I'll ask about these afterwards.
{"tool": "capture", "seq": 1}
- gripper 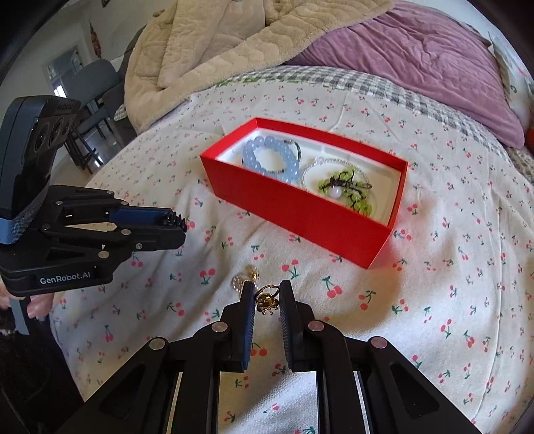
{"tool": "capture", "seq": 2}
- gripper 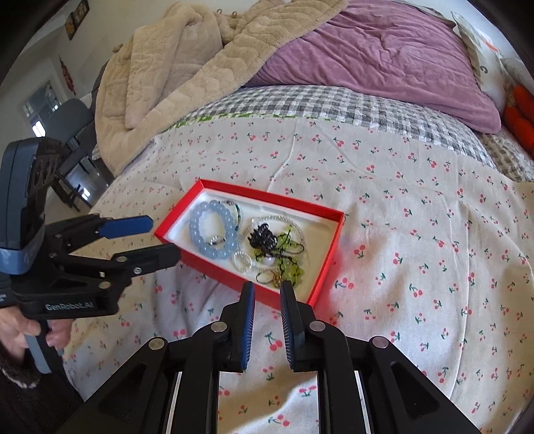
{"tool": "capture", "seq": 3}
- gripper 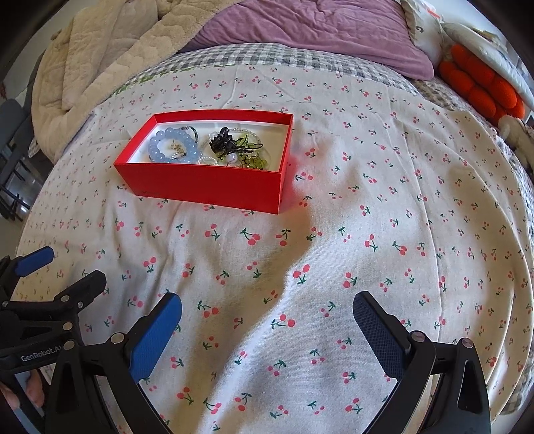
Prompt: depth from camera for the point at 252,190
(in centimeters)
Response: Roughly 17.2 centimeters.

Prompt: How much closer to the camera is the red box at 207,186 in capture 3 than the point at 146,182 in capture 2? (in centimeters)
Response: 19.3 centimeters.

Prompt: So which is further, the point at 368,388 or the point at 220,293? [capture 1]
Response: The point at 220,293.

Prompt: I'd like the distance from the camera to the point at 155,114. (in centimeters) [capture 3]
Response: Roughly 20.0 centimeters.

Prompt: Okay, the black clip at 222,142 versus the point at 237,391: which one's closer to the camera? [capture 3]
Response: The point at 237,391.

